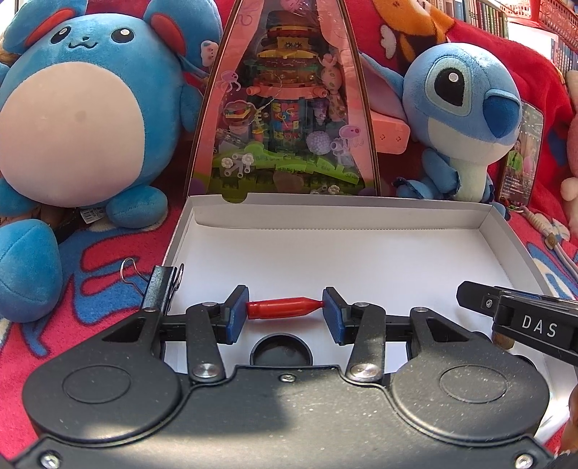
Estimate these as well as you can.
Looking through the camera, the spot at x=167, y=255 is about 16 cm away.
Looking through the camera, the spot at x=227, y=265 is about 19 cm away.
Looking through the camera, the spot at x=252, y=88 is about 19 cm away.
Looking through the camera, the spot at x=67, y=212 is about 20 cm away.
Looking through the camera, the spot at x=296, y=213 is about 22 cm away.
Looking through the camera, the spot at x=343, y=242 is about 22 cm away.
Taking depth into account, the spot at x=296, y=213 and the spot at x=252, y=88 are 11 cm apart.
